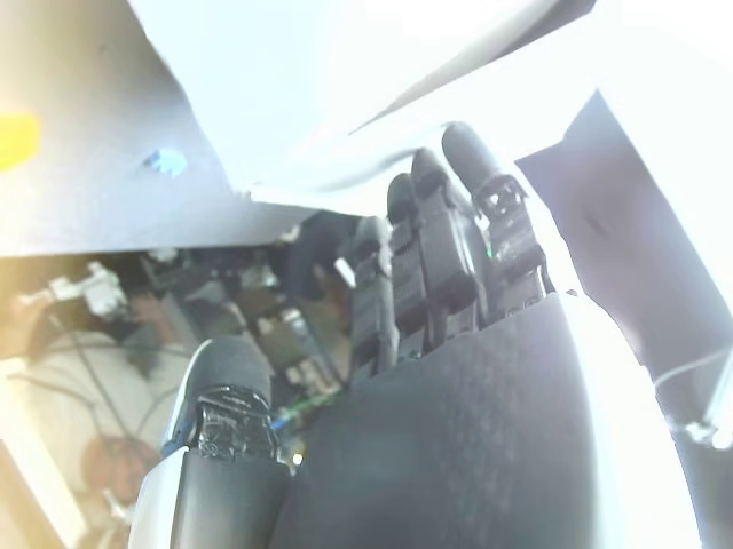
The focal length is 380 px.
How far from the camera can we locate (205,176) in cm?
44.4

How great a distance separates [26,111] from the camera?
241 millimetres

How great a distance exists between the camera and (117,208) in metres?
0.41

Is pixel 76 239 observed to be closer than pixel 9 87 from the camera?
No

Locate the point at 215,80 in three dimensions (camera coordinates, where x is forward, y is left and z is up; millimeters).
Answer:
(121, 57, 68)

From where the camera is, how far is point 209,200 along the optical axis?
50.5 centimetres

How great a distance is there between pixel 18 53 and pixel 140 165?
160 mm

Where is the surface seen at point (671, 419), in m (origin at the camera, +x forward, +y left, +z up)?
(0.435, -0.326, -0.148)

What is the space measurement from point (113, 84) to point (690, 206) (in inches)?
21.21

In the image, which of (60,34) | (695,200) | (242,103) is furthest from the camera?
(695,200)

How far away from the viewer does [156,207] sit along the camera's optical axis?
447 millimetres

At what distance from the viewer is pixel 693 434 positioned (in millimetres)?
404

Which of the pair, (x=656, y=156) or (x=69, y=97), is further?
(x=656, y=156)

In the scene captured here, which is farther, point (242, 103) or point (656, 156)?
point (656, 156)

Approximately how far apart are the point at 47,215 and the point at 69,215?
0.76 inches

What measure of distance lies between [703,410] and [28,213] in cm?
71.2

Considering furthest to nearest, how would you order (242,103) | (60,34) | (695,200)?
1. (695,200)
2. (60,34)
3. (242,103)

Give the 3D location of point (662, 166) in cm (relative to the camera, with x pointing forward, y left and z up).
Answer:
(40.4, -29.3, 13.6)

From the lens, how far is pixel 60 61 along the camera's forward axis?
0.22m

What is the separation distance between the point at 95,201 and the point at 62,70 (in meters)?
0.18

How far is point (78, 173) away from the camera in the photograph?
323 millimetres

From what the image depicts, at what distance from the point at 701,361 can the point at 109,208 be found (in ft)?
2.25

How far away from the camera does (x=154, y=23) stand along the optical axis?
0.12 metres
